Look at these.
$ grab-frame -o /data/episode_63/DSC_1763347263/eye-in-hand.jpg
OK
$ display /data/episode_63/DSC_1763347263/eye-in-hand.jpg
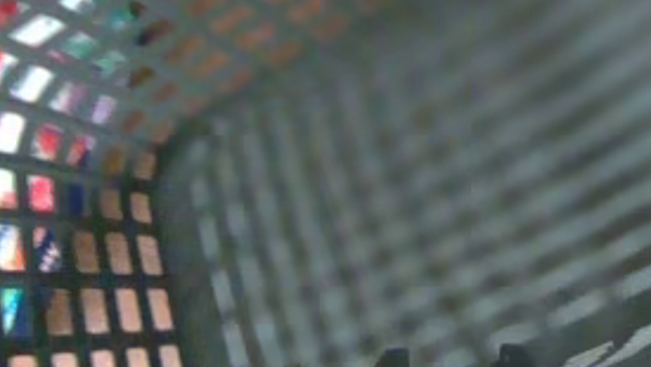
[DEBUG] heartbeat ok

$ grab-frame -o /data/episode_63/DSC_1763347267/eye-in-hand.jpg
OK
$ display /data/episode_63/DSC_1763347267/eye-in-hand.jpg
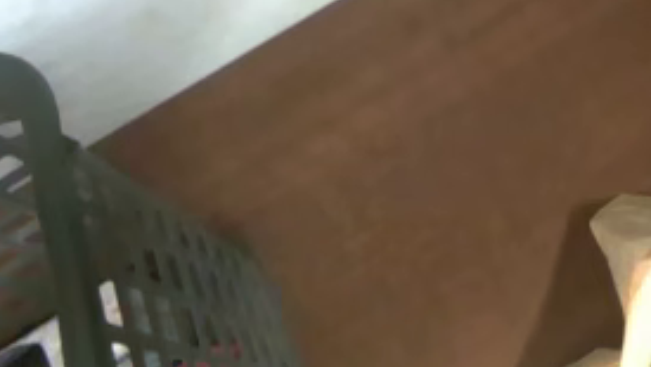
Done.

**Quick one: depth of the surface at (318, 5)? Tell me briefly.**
It's roughly 70.1 cm from the lens.

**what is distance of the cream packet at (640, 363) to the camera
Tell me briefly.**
About 42.5 cm from the camera.

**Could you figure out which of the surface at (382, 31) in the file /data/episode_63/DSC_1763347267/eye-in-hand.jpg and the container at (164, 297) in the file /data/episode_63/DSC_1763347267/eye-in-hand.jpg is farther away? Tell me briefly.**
It would be the surface at (382, 31) in the file /data/episode_63/DSC_1763347267/eye-in-hand.jpg.

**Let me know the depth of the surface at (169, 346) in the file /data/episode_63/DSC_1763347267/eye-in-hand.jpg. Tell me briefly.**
The surface at (169, 346) in the file /data/episode_63/DSC_1763347267/eye-in-hand.jpg sits about 41.5 cm away.

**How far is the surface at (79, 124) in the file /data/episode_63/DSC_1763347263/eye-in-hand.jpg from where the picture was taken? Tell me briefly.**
The surface at (79, 124) in the file /data/episode_63/DSC_1763347263/eye-in-hand.jpg sits about 49.1 cm away.

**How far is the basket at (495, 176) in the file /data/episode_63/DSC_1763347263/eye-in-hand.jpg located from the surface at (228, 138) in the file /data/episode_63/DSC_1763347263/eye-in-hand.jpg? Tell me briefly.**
Roughly 19.2 cm in a straight line.

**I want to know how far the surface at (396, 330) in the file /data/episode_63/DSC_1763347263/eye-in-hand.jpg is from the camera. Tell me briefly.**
It's about 44.6 cm away.

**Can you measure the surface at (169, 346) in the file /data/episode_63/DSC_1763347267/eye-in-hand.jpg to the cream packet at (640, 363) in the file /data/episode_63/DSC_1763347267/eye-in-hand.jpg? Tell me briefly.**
~25.5 cm

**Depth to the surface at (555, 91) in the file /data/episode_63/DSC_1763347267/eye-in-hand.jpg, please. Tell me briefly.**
It's roughly 57.0 cm from the lens.

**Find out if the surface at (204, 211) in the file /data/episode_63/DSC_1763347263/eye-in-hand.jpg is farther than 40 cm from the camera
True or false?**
true

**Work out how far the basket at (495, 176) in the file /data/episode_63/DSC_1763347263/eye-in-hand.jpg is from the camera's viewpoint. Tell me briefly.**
I'd estimate 43.0 cm.

